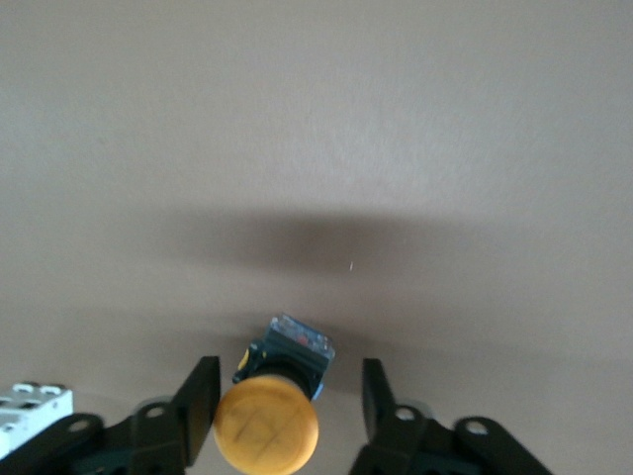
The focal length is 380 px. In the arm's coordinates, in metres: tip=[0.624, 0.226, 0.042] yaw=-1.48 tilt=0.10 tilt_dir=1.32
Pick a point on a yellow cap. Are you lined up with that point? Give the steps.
Yellow cap: at (264, 423)
Going straight down, the gripper lands at: (293, 378)
Offset right in the picture ~ -0.005 m
Offset up in the picture ~ -0.003 m
Picture right, in the arm's axes = (cos(yaw), sin(yaw)) = (cos(-1.48), sin(-1.48)) = (0.091, -0.996)
Picture up, in the arm's axes = (-sin(yaw), cos(yaw)) = (0.996, 0.091)
Move = offset right * picture right + offset up * picture up = -0.005 * (0.091, -0.996) + (-0.003) * (0.996, 0.091) = (-0.003, 0.005) m
New position = tip + move = (0.624, 0.226) + (-0.003, 0.005) = (0.621, 0.231) m
Distance to move = sqrt((-0.003)**2 + 0.005**2) = 0.006 m
Lined up (within 0.02 m)? 0.006 < 0.02, so yes
